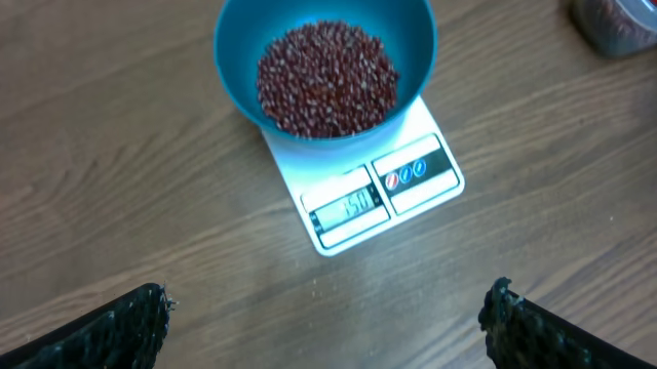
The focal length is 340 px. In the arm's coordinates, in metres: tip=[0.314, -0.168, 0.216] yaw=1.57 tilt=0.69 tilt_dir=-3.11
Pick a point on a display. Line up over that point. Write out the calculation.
Display: pixel (354, 204)
Spot straight below the gripper: (334, 276)
Error right in the image ~ 0.018 m
Error up in the image ~ 0.065 m
Image right, in the arm's axes = (cos(yaw), sin(yaw)) = (cos(1.57), sin(1.57)) = (0.001, 1.000)
Image up, in the arm's axes = (-sin(yaw), cos(yaw)) = (-1.000, 0.001)
Move = error right * image right + error up * image up = 0.018 * (0.001, 1.000) + 0.065 * (-1.000, 0.001) = (-0.065, 0.018) m
New position = tip + move = (0.314, -0.168) + (-0.065, 0.018) = (0.249, -0.150) m
Distance to move = sqrt((-0.065)**2 + 0.018**2) = 0.067 m
Lined up to begin with (within 0.02 m)? 0.067 >= 0.02, so no
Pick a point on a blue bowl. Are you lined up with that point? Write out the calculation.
Blue bowl: pixel (257, 21)
Spot straight below the gripper: (334, 276)
Error right in the image ~ -0.069 m
Error up in the image ~ 0.218 m
Image right, in the arm's axes = (cos(yaw), sin(yaw)) = (cos(1.57), sin(1.57)) = (0.001, 1.000)
Image up, in the arm's axes = (-sin(yaw), cos(yaw)) = (-1.000, 0.001)
Move = error right * image right + error up * image up = -0.069 * (0.001, 1.000) + 0.218 * (-1.000, 0.001) = (-0.218, -0.069) m
New position = tip + move = (0.314, -0.168) + (-0.218, -0.069) = (0.096, -0.237) m
Distance to move = sqrt((-0.218)**2 + (-0.069)**2) = 0.229 m
Lined up (within 0.02 m)? 0.229 >= 0.02, so no
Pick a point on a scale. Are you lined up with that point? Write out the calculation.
Scale: pixel (365, 185)
Spot straight below the gripper: (334, 276)
Error right in the image ~ 0.028 m
Error up in the image ~ 0.083 m
Image right, in the arm's axes = (cos(yaw), sin(yaw)) = (cos(1.57), sin(1.57)) = (0.001, 1.000)
Image up, in the arm's axes = (-sin(yaw), cos(yaw)) = (-1.000, 0.001)
Move = error right * image right + error up * image up = 0.028 * (0.001, 1.000) + 0.083 * (-1.000, 0.001) = (-0.083, 0.028) m
New position = tip + move = (0.314, -0.168) + (-0.083, 0.028) = (0.231, -0.140) m
Distance to move = sqrt((-0.083)**2 + 0.028**2) = 0.088 m
Lined up (within 0.02 m)? 0.088 >= 0.02, so no
